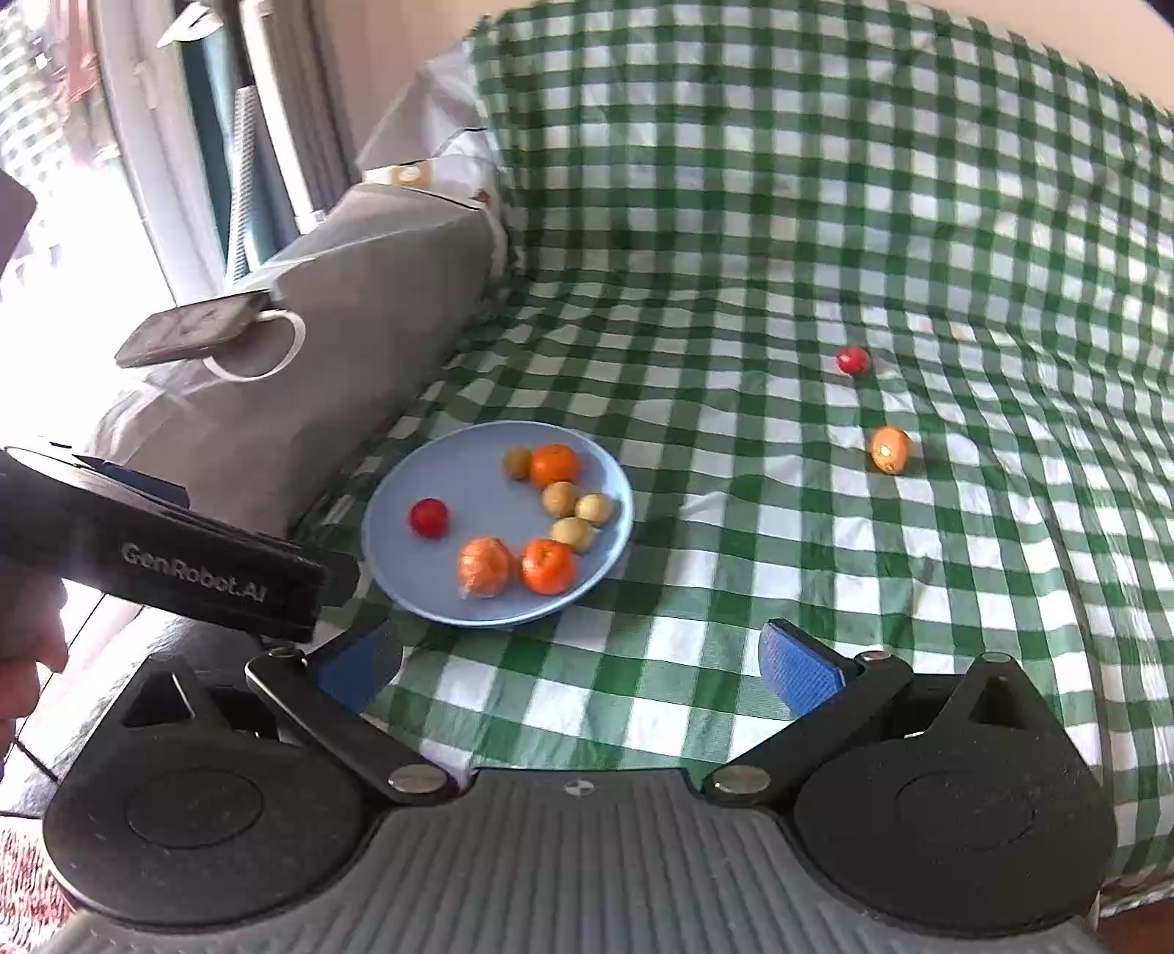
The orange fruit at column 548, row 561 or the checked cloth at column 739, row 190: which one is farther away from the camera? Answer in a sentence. The checked cloth is more distant.
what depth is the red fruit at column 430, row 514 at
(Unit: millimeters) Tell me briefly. Roughly 393mm from the viewpoint.
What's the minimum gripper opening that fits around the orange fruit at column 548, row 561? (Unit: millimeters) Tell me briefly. The orange fruit at column 548, row 561: about 35mm.
